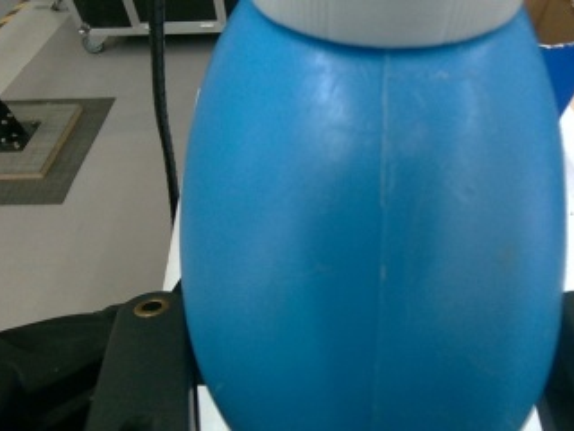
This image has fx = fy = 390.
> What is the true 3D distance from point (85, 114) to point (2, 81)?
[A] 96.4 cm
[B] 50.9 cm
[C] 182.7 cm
[B] 50.9 cm
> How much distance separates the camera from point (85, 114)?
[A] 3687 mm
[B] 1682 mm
[B] 1682 mm
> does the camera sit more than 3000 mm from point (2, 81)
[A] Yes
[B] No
[B] No
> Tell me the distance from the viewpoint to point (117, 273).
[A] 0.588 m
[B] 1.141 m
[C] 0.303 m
[B] 1.141 m
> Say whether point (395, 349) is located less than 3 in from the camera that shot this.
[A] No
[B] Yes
[B] Yes
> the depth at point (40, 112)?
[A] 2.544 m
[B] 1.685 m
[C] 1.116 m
[B] 1.685 m
